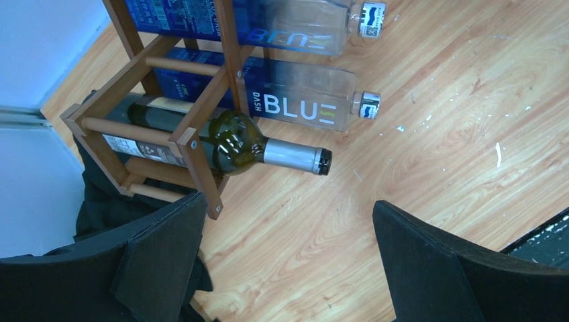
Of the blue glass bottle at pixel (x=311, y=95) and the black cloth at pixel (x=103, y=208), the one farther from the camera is the black cloth.
